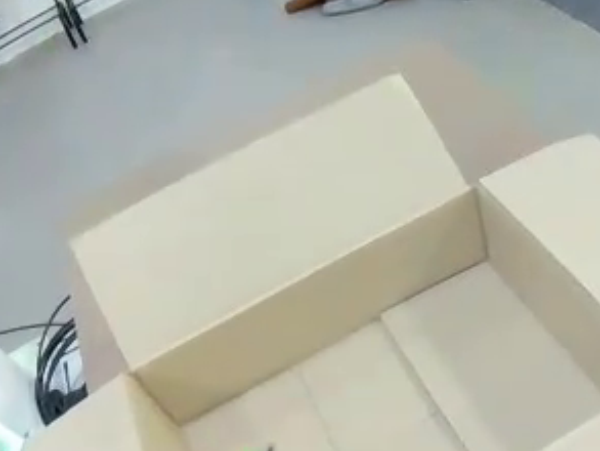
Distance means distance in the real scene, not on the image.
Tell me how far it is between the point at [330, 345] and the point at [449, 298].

~0.12 m

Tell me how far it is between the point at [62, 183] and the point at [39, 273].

~0.51 m

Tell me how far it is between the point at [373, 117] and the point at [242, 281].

~0.19 m

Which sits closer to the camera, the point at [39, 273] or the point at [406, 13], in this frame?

It looks like the point at [39, 273] is nearer.

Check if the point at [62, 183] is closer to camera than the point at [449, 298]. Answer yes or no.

no

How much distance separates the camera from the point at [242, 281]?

Estimated at 0.63 m.

